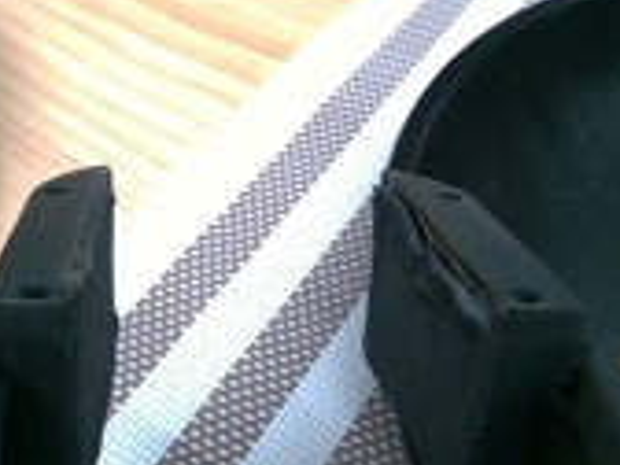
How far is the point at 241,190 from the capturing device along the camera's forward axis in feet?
0.574

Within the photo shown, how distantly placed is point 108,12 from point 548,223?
4.87 inches

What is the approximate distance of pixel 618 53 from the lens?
19.4 centimetres

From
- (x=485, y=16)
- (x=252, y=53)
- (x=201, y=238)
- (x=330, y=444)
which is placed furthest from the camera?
(x=485, y=16)

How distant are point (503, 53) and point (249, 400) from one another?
0.090m

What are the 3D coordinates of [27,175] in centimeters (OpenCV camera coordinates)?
(-6.2, -1.3, 16.9)

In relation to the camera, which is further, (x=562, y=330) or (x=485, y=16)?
(x=485, y=16)

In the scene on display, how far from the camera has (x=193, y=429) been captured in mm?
137

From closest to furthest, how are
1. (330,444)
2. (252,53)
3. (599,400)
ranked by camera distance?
(599,400) → (330,444) → (252,53)

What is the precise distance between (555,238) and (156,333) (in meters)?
0.079

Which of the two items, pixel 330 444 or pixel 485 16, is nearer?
pixel 330 444

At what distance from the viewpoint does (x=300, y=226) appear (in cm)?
17.1

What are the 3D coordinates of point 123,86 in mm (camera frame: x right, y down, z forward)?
(-46, -36, 192)

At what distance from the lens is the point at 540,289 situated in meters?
0.079

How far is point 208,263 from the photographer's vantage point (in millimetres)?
161

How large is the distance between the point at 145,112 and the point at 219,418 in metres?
0.081

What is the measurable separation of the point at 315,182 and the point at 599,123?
63 millimetres

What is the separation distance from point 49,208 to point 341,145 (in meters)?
0.106

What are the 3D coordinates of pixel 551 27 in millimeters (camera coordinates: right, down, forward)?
(52, -45, 184)

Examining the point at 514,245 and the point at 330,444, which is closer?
the point at 514,245

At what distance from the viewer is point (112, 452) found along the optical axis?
132mm

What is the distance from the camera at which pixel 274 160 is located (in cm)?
18.2

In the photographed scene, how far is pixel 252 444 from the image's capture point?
137 mm
